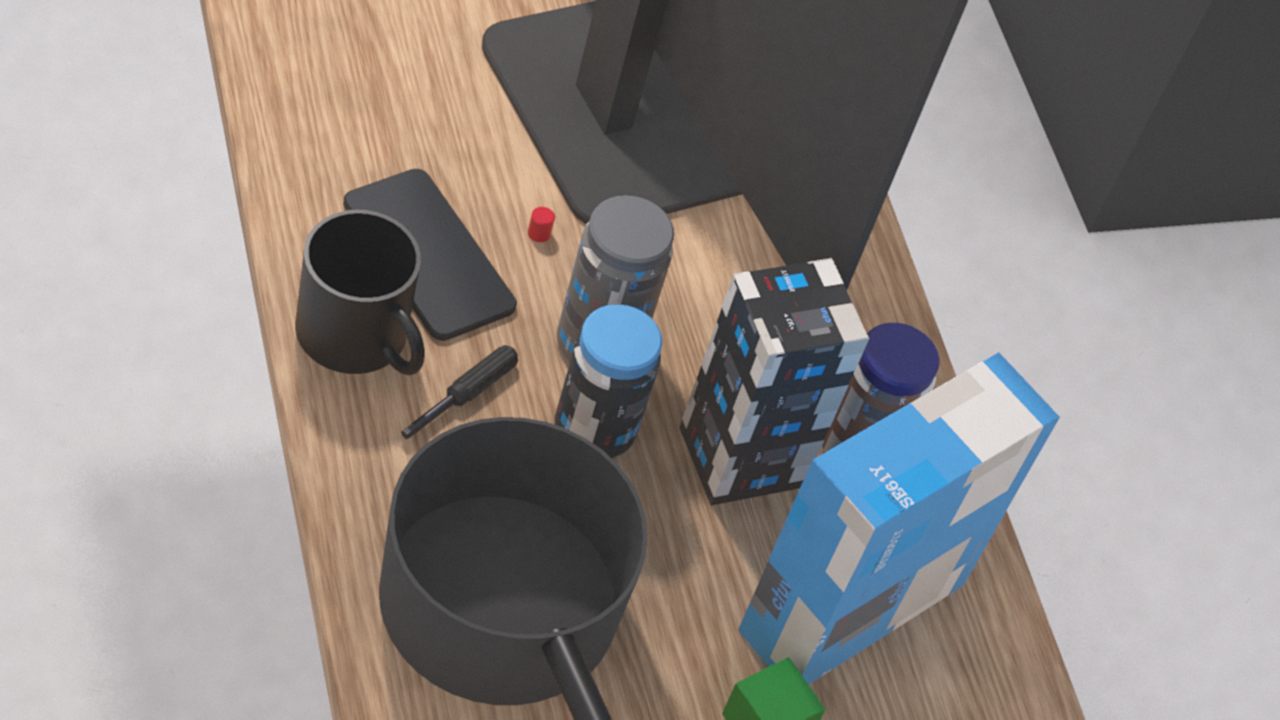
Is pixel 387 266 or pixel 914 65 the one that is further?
pixel 387 266

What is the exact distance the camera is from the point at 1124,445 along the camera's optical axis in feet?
9.665

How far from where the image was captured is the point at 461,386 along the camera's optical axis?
171.6 cm

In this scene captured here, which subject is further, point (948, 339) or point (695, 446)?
point (948, 339)

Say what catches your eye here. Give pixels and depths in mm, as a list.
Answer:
- jar (610, 377): 1641 mm
- mug (359, 271): 1757 mm

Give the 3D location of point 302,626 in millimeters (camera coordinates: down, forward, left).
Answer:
(287, 2587, 364)

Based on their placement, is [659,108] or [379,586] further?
[659,108]

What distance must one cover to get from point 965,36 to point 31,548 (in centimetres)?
148.0

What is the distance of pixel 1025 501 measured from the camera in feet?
9.407

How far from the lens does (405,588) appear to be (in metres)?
1.540

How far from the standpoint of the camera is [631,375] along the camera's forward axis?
5.378 feet

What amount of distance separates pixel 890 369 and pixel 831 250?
0.304 ft

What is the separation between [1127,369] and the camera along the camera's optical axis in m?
3.019

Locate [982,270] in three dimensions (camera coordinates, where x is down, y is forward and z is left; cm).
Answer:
(-11.5, 307.1, -43.8)

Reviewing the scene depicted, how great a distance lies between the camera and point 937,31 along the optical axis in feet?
4.831

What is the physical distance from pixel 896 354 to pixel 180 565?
3.832 feet

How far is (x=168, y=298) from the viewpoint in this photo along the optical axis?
9.211ft

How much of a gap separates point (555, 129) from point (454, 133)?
0.079 metres
